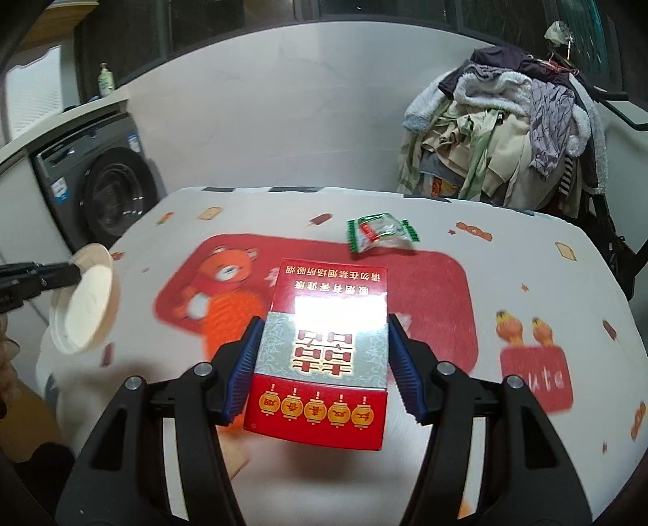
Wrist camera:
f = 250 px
- How far into the scene is the red-and-silver cardboard cigarette box at 324,344, counting from the camera? Tell me briefly.
- It's roughly 10.0 cm from the lens.
- Report the depth value at the desk at 527,259. Tell me briefly.
- 26.8 cm from the camera.
- Tell me the distance from the viewpoint to the green-and-white crumpled plastic wrapper at 381,233. Tell me briefly.
- 29.9 cm from the camera.
- Note to self: check how much farther the spot at pixel 209,82 is from the camera than the spot at pixel 383,322. Tell me briefly.
- Estimated 67.8 cm.
- Quick one: depth of the spot at pixel 397,81? Tell me briefly.
- I'd estimate 80.0 cm.
- Report the point-to-point distance between the green-and-white crumpled plastic wrapper at 381,233 and the desk at 527,259. Tell me briefly.
- roughly 22.3 cm
